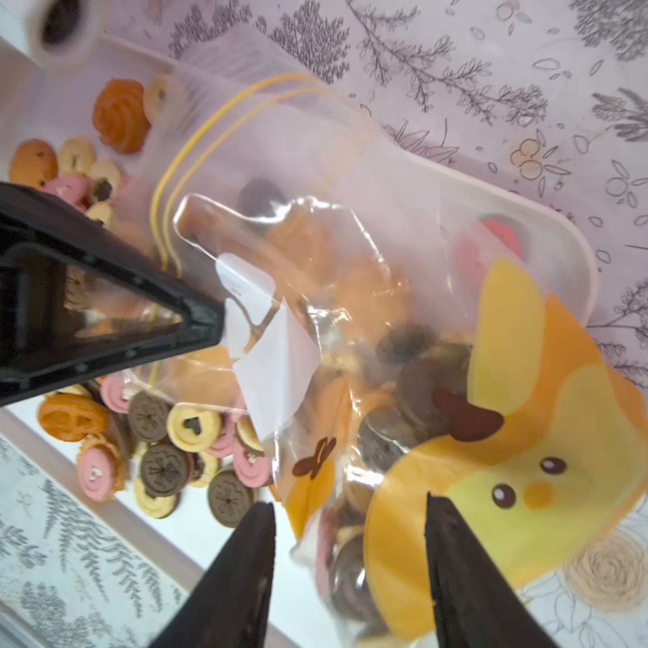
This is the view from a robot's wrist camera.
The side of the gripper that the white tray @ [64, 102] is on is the left.
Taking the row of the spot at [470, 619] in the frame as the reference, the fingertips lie above it.
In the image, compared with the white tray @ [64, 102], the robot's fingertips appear lower.
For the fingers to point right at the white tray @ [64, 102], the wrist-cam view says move up.
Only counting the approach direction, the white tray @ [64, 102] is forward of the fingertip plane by 224mm.
